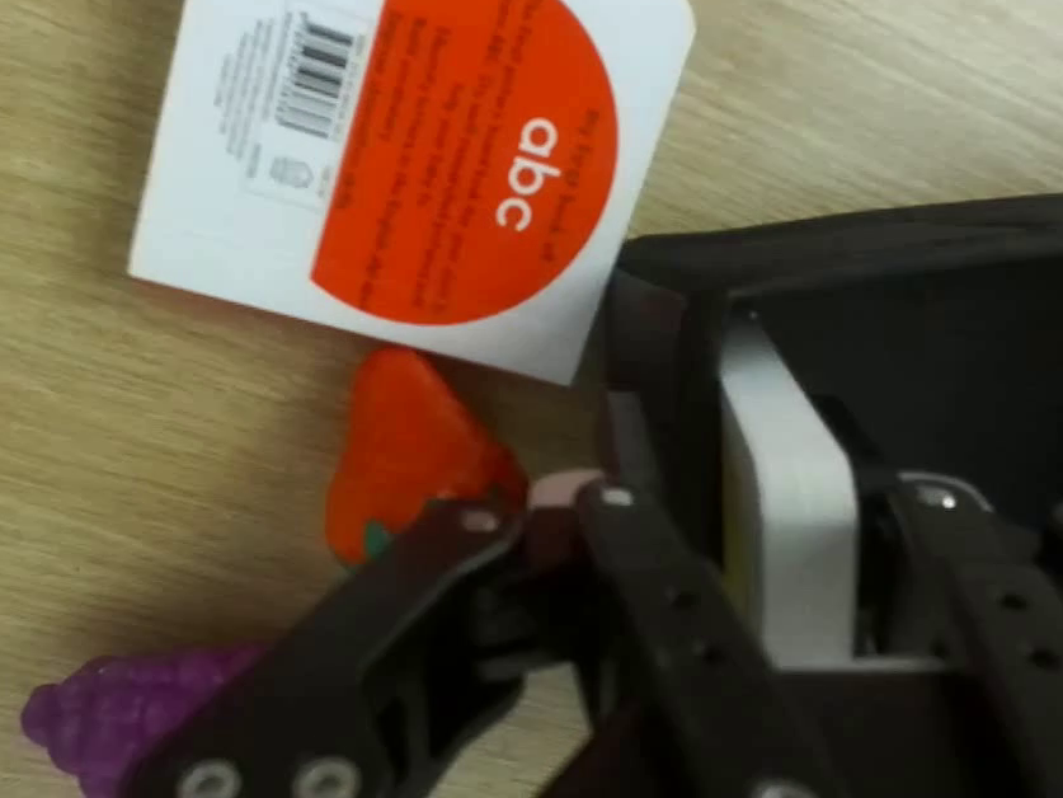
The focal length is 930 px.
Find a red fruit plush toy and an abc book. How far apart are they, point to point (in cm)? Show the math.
Red fruit plush toy: at (413, 449), depth ≈ 19.2 cm
Abc book: at (419, 139), depth ≈ 19.6 cm
Gap across the image ≈ 6.5 cm
Depth gap = 19.6 - 19.2 = 0.4 cm
Distance = √(gap across the image² + depth gap²) = √(6.5² + 0.4²) = 6.5 cm
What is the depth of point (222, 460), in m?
0.218
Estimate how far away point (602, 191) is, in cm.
20.6
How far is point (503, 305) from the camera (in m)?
0.210
